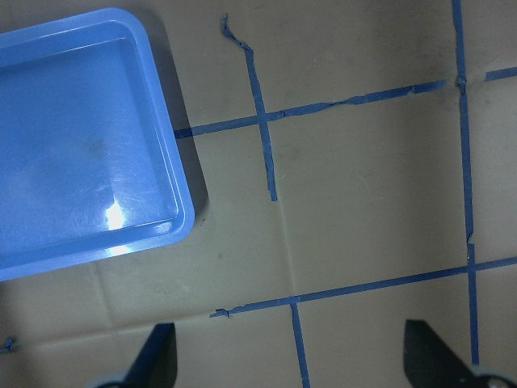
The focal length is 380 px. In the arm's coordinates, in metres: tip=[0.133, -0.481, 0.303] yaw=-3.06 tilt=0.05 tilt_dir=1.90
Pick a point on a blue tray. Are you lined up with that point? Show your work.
Blue tray: at (94, 186)
Spot straight below the gripper: (267, 200)
Offset right in the picture ≈ -0.211 m
Offset up in the picture ≈ 0.023 m
Picture right, in the arm's axes = (cos(yaw), sin(yaw)) = (cos(-3.06), sin(-3.06)) = (-0.997, -0.082)
Picture up, in the arm's axes = (-sin(yaw), cos(yaw)) = (0.082, -0.997)
Move = offset right * picture right + offset up * picture up = -0.211 * (-0.997, -0.082) + 0.023 * (0.082, -0.997) = (0.212, -0.006) m
Target = tip + move = (0.133, -0.481) + (0.212, -0.006) = (0.345, -0.487) m
Length of the move = sqrt(0.212^2 + (-0.006)^2) = 0.212 m
Lined up (within 0.02 m)? 0.212 >= 0.02, so no
